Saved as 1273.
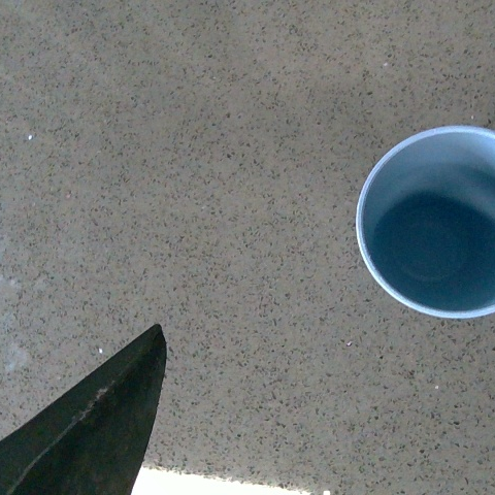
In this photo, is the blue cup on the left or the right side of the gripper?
right
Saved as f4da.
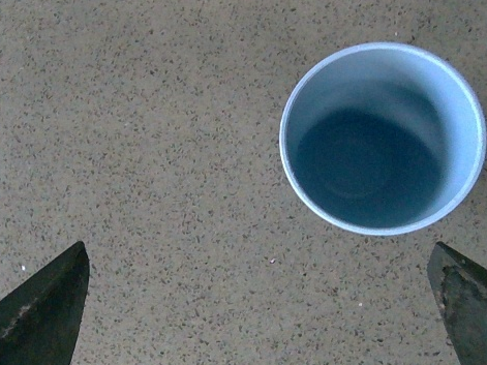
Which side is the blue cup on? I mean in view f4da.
right
